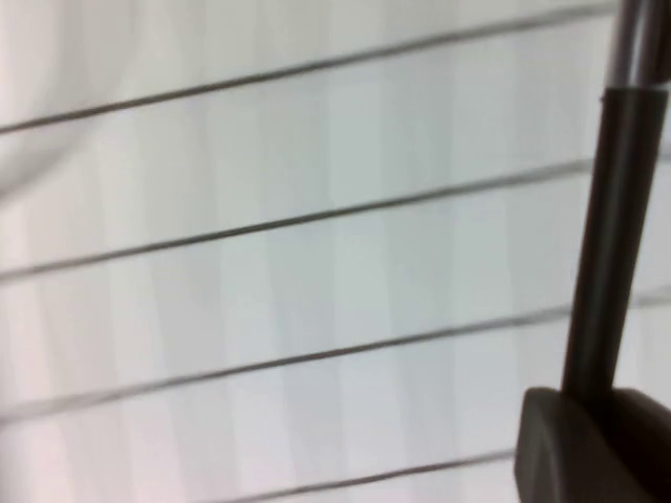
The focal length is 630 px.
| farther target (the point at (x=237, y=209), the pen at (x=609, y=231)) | the point at (x=237, y=209) |
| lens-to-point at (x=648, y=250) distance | 198 mm |
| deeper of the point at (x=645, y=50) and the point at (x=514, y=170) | the point at (x=514, y=170) |
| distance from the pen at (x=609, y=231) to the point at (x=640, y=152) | 13 mm |
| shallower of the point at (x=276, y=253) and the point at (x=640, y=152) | the point at (x=640, y=152) |
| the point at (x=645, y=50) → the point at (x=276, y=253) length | 130 mm |
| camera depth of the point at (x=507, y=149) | 195 mm |
